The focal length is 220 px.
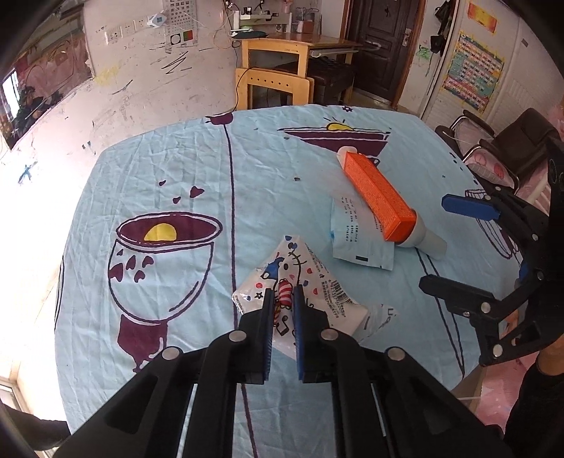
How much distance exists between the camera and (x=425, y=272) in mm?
155

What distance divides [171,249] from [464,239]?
290 millimetres

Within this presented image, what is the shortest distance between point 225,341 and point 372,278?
11.7 cm

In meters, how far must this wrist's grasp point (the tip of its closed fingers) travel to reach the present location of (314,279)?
0.02

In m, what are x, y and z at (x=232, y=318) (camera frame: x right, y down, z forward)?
(-0.033, 0.050, 0.132)

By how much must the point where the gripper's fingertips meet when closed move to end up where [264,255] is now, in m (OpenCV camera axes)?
(-0.013, -0.024, 0.026)

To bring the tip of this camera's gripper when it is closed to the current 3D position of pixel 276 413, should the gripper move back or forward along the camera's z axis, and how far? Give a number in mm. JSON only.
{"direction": "back", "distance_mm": 31}

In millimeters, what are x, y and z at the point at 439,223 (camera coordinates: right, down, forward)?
(165, -18, 185)

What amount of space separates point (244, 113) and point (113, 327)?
0.30m

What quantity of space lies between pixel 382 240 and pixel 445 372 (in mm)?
123

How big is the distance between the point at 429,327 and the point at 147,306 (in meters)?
0.21

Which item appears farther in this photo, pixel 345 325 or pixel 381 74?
pixel 381 74

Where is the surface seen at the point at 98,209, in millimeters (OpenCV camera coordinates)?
(-205, -35, 175)

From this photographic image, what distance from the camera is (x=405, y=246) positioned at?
0.16 meters

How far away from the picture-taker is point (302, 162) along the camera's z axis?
214 mm

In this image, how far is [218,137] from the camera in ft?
0.77

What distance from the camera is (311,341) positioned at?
78 mm

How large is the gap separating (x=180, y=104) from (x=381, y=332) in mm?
1600

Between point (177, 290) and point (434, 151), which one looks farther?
point (434, 151)

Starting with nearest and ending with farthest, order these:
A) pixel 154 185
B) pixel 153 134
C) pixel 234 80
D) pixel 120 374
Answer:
pixel 120 374
pixel 154 185
pixel 153 134
pixel 234 80

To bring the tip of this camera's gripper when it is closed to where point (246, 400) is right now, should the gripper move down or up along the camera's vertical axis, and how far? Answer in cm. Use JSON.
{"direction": "down", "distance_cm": 6.2}

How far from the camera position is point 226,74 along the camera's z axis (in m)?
1.27

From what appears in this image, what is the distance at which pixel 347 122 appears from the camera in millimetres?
272

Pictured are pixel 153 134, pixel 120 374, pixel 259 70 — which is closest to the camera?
pixel 120 374

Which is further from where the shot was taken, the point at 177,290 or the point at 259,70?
the point at 259,70

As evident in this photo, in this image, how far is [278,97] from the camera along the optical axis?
166.9cm

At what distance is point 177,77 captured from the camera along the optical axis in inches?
38.15
